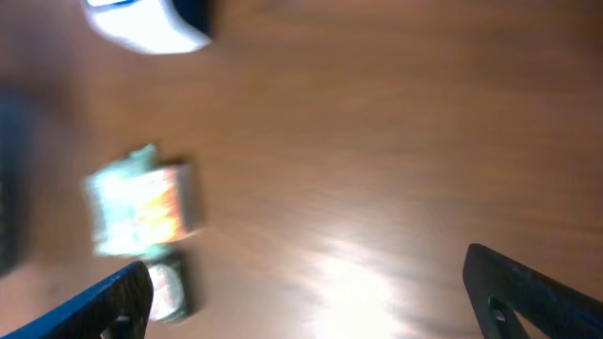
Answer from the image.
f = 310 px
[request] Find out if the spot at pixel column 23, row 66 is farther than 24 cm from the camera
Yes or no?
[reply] yes
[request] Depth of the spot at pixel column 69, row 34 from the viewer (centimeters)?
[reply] About 45.6 cm.
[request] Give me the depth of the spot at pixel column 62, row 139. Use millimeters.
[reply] It's about 499 mm away.
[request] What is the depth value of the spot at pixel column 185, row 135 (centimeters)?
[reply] About 34.2 cm from the camera.
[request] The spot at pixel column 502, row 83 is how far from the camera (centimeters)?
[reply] Estimated at 18.7 cm.
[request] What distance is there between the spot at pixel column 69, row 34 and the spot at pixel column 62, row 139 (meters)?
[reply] Around 0.167 m, point to point.
